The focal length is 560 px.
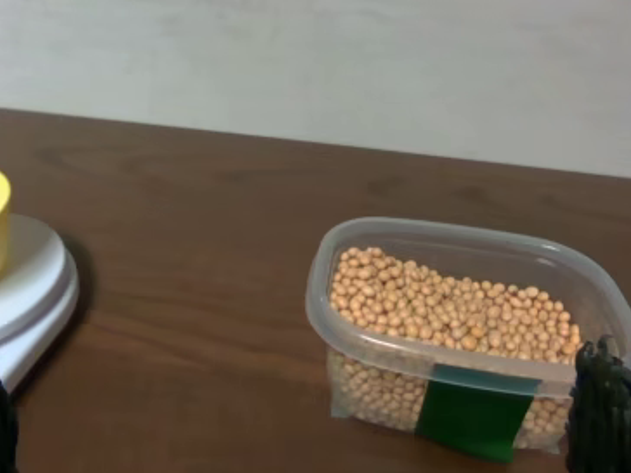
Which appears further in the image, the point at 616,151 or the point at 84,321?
the point at 616,151

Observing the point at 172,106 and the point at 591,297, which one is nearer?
the point at 591,297

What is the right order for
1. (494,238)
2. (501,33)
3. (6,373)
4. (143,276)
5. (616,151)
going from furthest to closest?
(616,151) > (501,33) > (143,276) > (494,238) > (6,373)

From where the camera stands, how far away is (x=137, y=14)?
555mm

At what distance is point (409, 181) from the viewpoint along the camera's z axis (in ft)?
1.783

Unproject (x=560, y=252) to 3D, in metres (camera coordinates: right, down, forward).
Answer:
(0.138, 0.009, 0.327)

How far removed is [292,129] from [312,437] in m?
0.378

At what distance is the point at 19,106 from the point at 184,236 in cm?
34.1

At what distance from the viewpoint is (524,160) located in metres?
0.584

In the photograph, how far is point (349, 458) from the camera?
28.2 centimetres

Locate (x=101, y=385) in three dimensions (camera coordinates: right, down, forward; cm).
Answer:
(-11.9, 8.3, 30.7)

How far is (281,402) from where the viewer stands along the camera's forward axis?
308mm

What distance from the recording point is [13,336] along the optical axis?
29.5 centimetres

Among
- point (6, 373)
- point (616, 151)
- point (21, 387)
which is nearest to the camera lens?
point (6, 373)

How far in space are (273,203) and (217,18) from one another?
20.7cm

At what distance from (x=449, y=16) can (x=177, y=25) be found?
266 millimetres

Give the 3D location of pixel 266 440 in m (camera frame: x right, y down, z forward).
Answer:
(-0.026, 0.103, 0.287)

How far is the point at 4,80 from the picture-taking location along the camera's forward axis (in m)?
0.610

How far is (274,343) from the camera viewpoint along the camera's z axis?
346 millimetres

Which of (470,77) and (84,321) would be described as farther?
(470,77)

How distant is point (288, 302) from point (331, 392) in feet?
0.298

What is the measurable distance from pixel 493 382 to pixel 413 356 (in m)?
0.035

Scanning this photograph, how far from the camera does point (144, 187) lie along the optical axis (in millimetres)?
496
